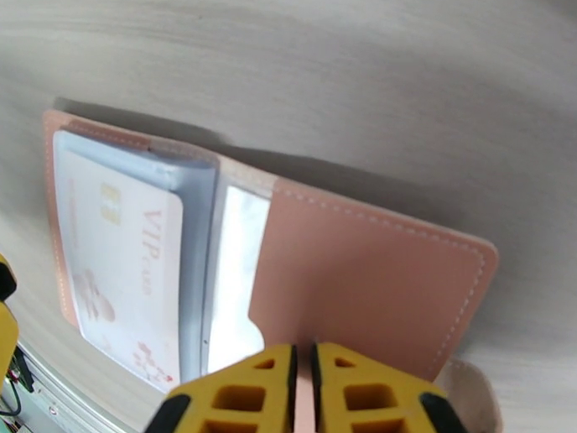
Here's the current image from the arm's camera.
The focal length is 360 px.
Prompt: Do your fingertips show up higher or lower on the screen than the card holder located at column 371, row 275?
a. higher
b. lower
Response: b

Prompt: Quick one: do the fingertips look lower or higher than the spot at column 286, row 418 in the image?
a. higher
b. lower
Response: a

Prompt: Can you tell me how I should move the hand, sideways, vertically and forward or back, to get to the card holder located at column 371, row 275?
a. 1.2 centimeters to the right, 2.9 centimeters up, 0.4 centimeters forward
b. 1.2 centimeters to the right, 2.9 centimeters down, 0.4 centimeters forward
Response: a

